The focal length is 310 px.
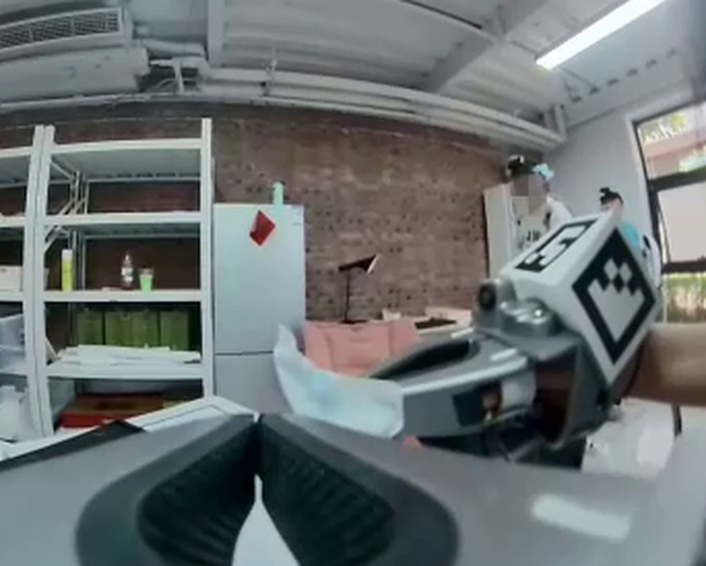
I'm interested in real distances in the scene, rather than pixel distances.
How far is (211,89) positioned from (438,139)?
86.43 inches

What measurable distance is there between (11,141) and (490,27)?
391.0 cm

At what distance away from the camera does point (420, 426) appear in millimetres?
162

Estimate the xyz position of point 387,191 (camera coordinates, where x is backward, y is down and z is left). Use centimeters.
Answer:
(-276.8, -80.0, -32.0)

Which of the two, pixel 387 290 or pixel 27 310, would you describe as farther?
pixel 387 290

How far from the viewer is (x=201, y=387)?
1.924m

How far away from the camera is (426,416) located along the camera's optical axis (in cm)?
16.3

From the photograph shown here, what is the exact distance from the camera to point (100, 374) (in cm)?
126.8

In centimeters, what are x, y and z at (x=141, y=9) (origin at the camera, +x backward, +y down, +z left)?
(-128.5, -184.2, 124.0)

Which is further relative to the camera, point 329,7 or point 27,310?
point 329,7

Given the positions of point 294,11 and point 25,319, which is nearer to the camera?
point 25,319

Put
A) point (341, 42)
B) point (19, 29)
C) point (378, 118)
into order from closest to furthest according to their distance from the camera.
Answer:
1. point (19, 29)
2. point (341, 42)
3. point (378, 118)

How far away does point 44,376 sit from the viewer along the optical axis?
111.5cm

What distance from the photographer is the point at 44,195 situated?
3.643 feet

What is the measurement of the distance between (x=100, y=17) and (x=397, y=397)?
7.644 feet

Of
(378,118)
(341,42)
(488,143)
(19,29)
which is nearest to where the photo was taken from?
(19,29)

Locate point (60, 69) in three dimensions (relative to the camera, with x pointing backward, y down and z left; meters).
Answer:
(-1.210, -1.501, 1.869)

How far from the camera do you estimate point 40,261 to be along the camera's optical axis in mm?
1106

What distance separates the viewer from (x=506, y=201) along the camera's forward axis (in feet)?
9.747

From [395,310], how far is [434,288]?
465mm

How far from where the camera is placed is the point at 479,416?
173 mm

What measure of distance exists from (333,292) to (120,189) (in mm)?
1873

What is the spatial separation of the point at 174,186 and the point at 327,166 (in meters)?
1.262
